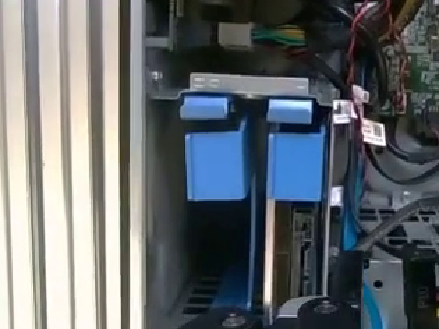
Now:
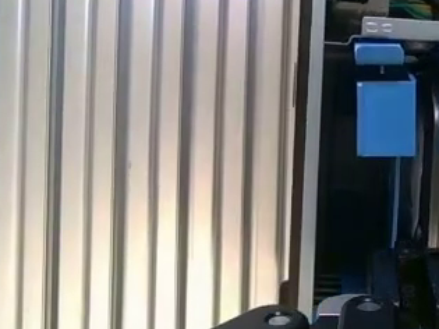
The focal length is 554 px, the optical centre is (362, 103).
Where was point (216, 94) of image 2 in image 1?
[121, 100]
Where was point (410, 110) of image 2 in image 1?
[237, 159]
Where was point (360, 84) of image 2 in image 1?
[188, 136]
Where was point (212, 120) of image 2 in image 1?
[118, 125]
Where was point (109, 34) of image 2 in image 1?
[13, 43]
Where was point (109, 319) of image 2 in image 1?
[28, 308]
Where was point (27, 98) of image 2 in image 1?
out of view
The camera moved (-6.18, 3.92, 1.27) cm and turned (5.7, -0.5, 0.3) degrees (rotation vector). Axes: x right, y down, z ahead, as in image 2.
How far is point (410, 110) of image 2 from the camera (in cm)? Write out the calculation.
In image 1: (237, 159)
Lens distortion: small
With the camera's turn undone = (237, 159) rotated by (-5.7, 0.5, -0.3) degrees = (241, 216)
Disparity in x = 241 − 410 = -169 px
Pixels from centre = 241 − 362 = -121 px
Depth = (focal length × move right − pixels from centre × move ahead) ÷ disparity = (554 × (-6.18) − (-121) × 1.27) ÷ (-169) = (-3423.72 − (-153.67)) ÷ (-169) = -3270.05 ÷ (-169) = 19.3 cm
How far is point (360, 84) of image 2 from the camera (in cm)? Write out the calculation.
In image 1: (188, 136)
Lens distortion: small
With the camera's turn undone = (188, 136) rotated by (-5.7, 0.5, -0.3) degrees = (192, 193)
Disparity in x = 192 − 360 = -168 px
Pixels from centre = 192 − 362 = -170 px
Depth = (focal length × move right − pixels from centre × move ahead) ÷ disparity = (554 × (-6.18) − (-170) × 1.27) ÷ (-168) = (-3423.72 − (-215.9)) ÷ (-168) = -3207.82 ÷ (-168) = 19.1 cm
